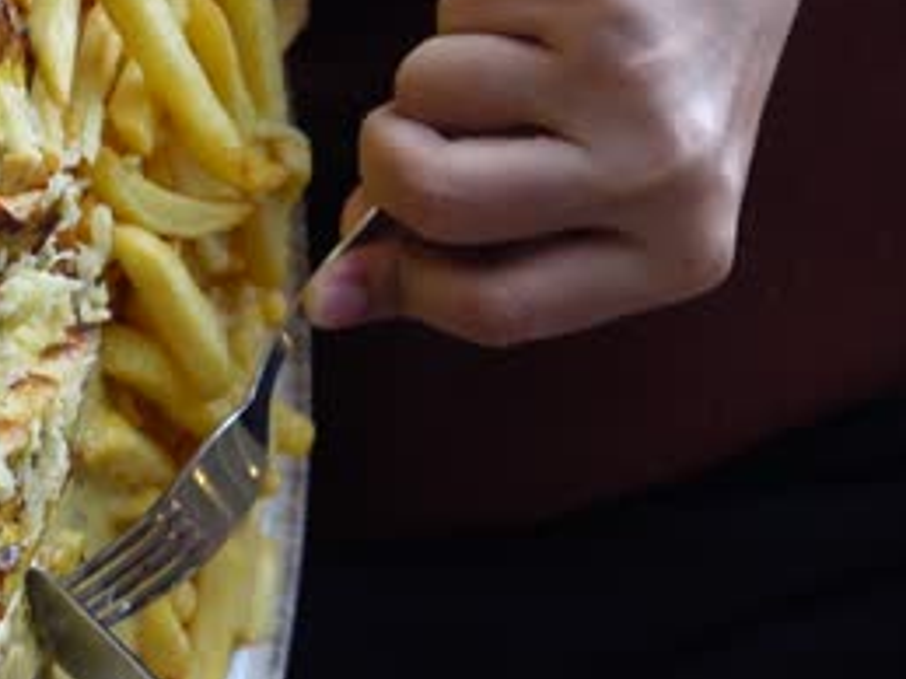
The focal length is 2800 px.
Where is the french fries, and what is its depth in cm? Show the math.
Location: (176, 309)
Edges: (124, 225), (225, 390)
Apparent size = sqrt((225 - 124)^2 + (390 - 225)^2) = 193 px
Real size: about 5.1 cm
Depth = focal length * real size / apparent size = 2800 * 5.1 / 193 = 74.0 cm
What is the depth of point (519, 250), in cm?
76.1
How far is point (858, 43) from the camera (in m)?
0.901
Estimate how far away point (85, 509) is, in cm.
73.8
